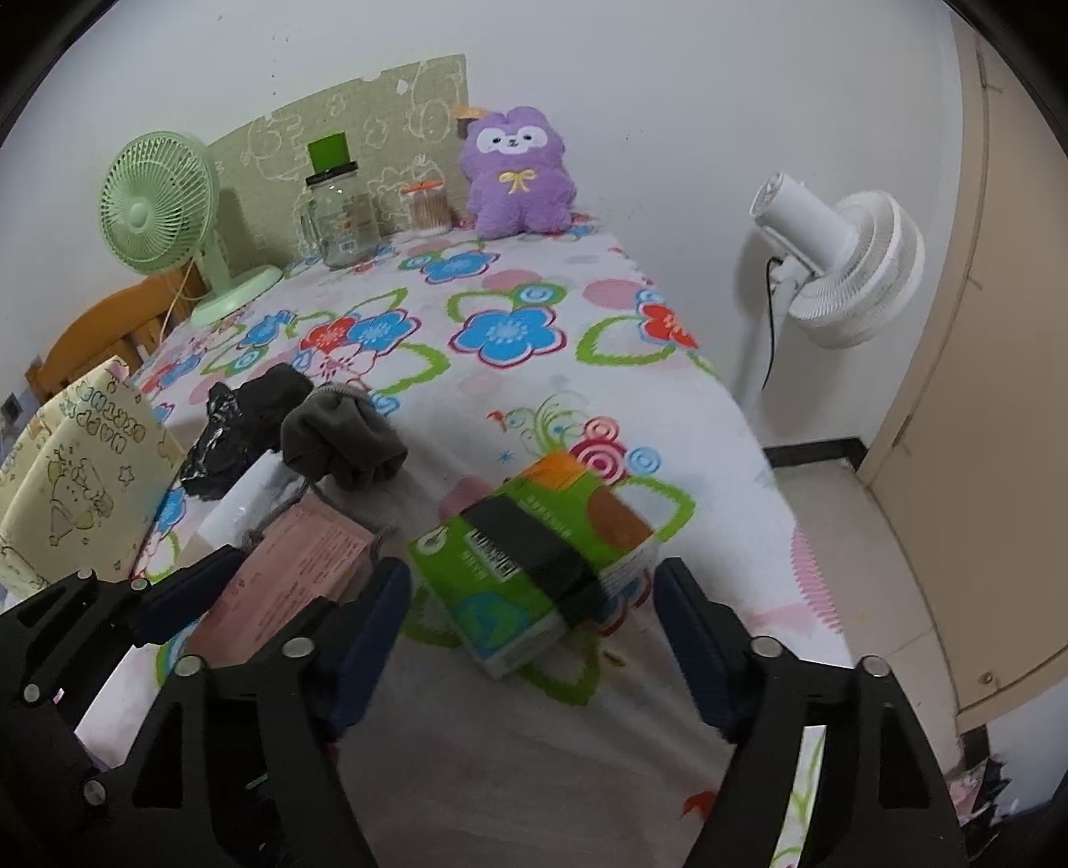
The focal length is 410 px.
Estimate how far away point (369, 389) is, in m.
0.24
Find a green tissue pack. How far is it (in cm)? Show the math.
Location: (535, 559)
Endpoints: (448, 616), (621, 500)
Size in pixels = √((621 − 448)² + (616 − 500)²) = 208 px
Physical size ≈ 6.9 cm
Depth = focal length × physical size / size in pixels = 410 × 6.9 / 208 = 13.6 cm
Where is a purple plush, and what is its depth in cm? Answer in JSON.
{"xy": [513, 155], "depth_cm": 40.7}
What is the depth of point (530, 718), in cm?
11.4
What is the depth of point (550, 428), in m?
0.21
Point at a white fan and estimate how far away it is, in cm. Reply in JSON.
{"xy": [851, 269], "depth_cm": 39.3}
